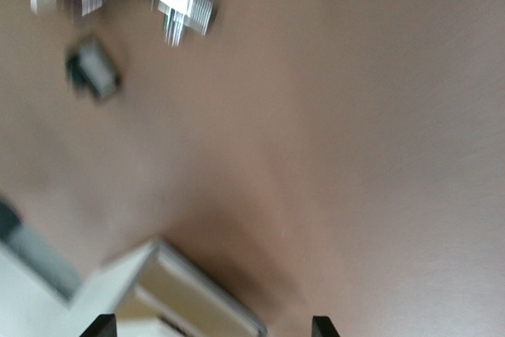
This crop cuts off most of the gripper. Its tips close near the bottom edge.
Q1. Forward distance along the gripper's axis, fingertips to the drawer located at <172, 307>? Roughly is fine.
A1. 359 mm

Q2. how much do we shift the wrist sideways to center the fingers on the drawer located at <172, 307>
Roughly is fine.
A2. left by 90 mm

